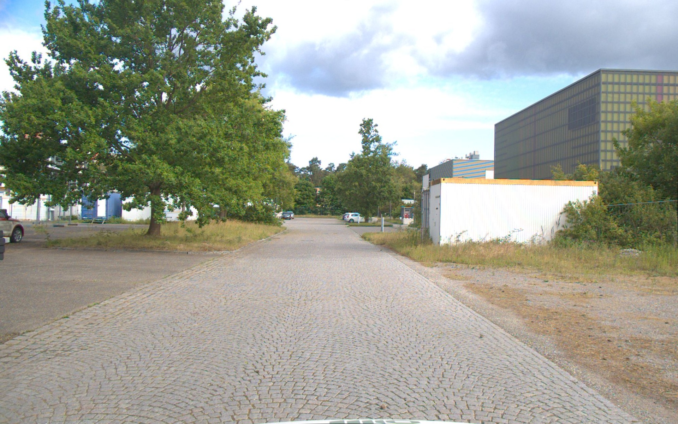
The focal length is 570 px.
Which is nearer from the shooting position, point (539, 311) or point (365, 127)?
point (539, 311)

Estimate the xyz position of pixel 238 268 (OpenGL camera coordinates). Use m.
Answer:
(-3.03, -1.62, -16.21)

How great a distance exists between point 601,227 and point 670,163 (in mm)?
4263

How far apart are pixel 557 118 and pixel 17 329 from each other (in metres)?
42.0

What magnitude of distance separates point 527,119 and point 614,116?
13.3m

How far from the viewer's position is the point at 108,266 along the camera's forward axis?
15.8 m

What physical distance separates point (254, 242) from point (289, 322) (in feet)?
68.5

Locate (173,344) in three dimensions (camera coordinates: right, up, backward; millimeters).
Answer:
(-2013, -1527, -6725)

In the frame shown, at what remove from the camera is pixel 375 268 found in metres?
16.1

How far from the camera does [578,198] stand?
2197cm

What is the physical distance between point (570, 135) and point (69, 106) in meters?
33.3

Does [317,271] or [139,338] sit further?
[317,271]

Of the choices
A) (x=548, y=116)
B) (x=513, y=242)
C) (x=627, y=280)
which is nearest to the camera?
(x=627, y=280)

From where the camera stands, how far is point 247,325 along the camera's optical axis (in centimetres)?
777

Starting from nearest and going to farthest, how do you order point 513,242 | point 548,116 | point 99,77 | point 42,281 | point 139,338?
1. point 139,338
2. point 42,281
3. point 513,242
4. point 99,77
5. point 548,116

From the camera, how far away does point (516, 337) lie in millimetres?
7242

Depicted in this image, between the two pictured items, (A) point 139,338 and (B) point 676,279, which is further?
(B) point 676,279

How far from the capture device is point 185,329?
759 cm

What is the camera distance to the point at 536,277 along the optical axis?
14.2 m

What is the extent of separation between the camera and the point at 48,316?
26.8 ft

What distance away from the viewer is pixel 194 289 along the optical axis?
451 inches

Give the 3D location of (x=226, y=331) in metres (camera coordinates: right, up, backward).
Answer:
(-1.53, -1.52, -7.40)

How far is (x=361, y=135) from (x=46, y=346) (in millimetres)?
72370
